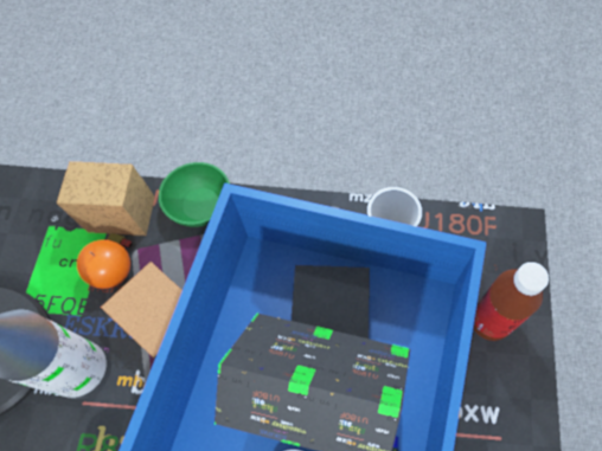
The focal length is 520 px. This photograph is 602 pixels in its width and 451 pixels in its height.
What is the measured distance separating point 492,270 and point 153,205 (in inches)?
18.35

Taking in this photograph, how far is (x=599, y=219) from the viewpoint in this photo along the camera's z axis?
5.111 feet

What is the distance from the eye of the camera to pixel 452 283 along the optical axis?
656 mm

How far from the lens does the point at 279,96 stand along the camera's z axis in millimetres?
1852

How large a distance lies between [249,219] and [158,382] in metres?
0.225

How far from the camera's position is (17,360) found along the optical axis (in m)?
0.497

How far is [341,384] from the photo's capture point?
44.9 centimetres

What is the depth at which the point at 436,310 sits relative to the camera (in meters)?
0.642

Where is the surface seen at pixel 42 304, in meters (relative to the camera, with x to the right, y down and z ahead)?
(-0.319, 0.100, 0.686)

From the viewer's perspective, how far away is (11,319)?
0.500 m

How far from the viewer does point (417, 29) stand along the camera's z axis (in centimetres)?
194.9

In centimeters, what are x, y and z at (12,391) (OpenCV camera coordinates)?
(-32.6, 19.1, 62.8)
